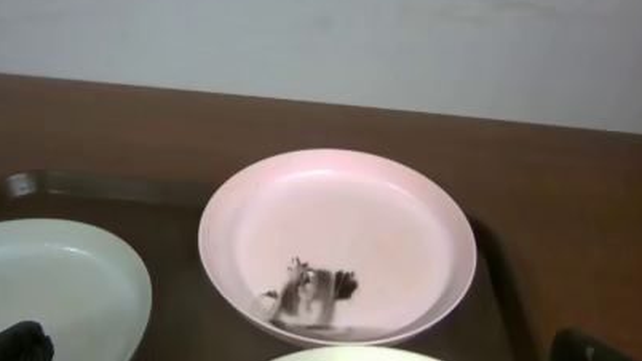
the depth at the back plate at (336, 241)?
I'd say 37.9 cm.
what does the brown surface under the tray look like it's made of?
It looks like wood or a wood-look laminate.
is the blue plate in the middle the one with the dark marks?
The plate in the middle with the dark marks is pink, not blue.
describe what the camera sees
A pink plate with a dark smudge on it sits on a dark tray on a brown surface, with parts of two paler plates nearby and a pale wall behind.
